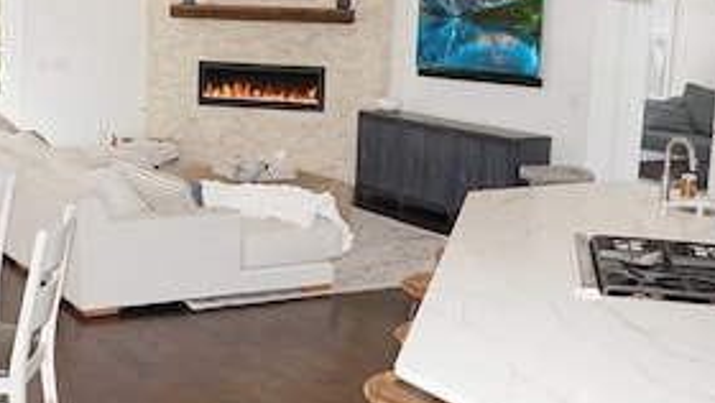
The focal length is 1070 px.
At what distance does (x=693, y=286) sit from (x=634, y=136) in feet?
16.6

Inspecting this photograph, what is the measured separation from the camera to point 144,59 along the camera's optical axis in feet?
34.7

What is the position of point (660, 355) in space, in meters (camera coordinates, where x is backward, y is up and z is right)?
(-2.73, -0.37, 0.72)

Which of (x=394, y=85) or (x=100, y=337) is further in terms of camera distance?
(x=394, y=85)

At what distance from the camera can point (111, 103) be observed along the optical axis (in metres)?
10.5

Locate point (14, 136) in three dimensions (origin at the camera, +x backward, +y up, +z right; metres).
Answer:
(-7.27, 0.45, -2.40)

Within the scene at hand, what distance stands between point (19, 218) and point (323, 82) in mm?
4295

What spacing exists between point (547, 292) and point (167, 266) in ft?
10.3

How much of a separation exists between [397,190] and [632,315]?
638 cm

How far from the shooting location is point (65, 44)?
1016 cm

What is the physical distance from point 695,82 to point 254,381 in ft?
15.9

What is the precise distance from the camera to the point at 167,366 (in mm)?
5197

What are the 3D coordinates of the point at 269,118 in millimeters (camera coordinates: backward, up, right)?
(-10370, 806, -860)

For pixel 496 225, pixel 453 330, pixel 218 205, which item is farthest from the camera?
pixel 218 205

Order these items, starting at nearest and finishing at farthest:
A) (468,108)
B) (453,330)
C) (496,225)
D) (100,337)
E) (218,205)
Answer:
1. (453,330)
2. (496,225)
3. (100,337)
4. (218,205)
5. (468,108)

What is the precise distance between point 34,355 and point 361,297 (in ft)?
10.4

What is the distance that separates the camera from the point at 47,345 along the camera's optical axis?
3.70 m

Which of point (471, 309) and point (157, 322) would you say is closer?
point (471, 309)

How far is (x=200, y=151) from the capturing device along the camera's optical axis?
10570mm

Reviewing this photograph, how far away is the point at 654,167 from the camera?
8764 mm

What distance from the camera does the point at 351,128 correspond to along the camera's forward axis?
33.8 feet

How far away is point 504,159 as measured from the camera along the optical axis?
27.9 ft
